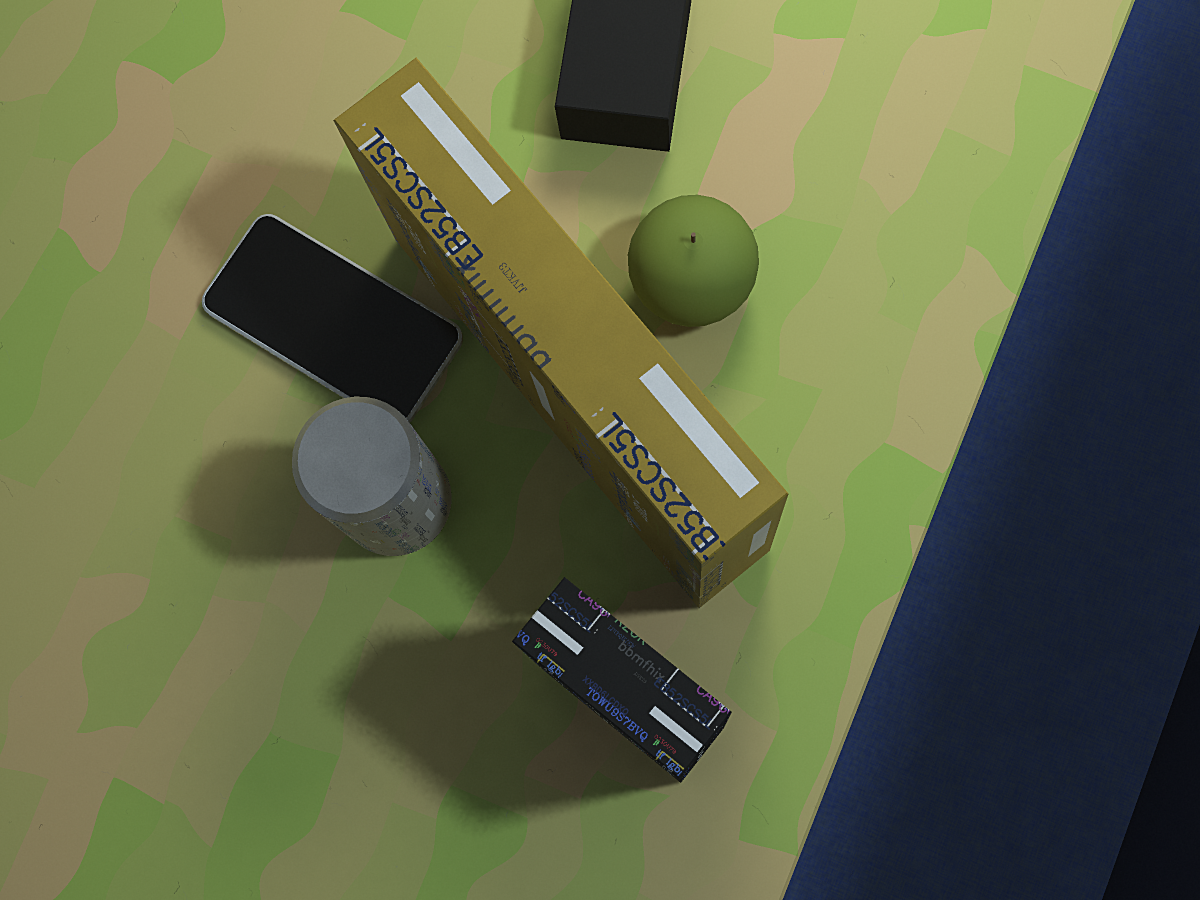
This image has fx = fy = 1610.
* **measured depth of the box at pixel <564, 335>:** 770 mm
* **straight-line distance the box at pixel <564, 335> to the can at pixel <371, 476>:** 129 mm
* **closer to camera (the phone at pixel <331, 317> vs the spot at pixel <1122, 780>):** The phone at pixel <331, 317>
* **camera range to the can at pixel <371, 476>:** 818 mm
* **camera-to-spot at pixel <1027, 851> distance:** 1654 mm
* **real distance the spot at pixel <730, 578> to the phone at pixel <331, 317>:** 283 mm
